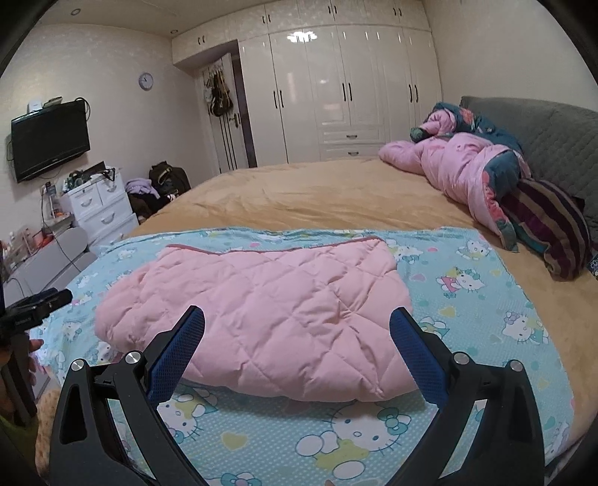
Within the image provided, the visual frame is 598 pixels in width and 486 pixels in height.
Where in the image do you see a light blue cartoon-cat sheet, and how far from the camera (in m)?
[485, 298], 0.341 m

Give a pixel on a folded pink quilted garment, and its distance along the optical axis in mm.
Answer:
(268,310), 290 mm

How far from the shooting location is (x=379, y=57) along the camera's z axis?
181.7 cm

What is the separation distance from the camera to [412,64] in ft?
5.832

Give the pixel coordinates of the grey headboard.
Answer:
(552, 138)

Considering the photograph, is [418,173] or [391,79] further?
[391,79]

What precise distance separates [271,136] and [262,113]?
0.313m

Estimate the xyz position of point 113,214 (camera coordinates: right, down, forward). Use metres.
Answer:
(-1.428, -0.248, 1.350)

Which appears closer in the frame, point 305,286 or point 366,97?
point 305,286

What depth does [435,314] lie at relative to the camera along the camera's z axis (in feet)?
1.132

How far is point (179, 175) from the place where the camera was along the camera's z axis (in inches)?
86.28

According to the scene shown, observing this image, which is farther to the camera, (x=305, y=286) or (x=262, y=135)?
(x=262, y=135)

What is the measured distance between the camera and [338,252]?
41.2 cm

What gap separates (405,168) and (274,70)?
2.000m

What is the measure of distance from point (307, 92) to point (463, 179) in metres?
2.224

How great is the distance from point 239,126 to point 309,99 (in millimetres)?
1012

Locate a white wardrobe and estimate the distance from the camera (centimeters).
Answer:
(336, 94), 215.6 centimeters

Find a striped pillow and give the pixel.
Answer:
(549,224)

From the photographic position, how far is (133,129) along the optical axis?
1737 millimetres

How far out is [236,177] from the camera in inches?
62.53

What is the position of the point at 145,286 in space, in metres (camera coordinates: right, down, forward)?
(-0.300, 0.080, 0.377)

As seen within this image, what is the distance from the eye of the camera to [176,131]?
2.462 meters
